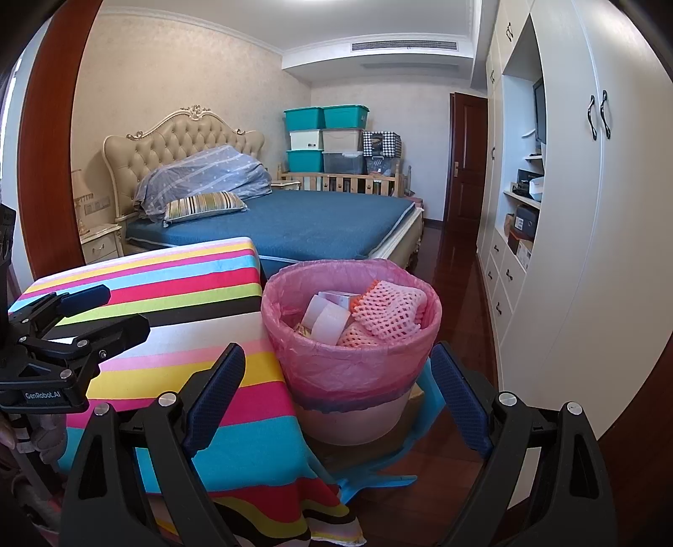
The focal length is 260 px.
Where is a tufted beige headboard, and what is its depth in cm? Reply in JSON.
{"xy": [192, 130], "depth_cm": 195.8}
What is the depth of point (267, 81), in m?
2.78
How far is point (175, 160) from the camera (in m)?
1.89
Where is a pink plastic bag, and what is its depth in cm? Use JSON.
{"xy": [328, 378], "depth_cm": 23.3}
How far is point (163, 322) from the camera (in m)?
0.30
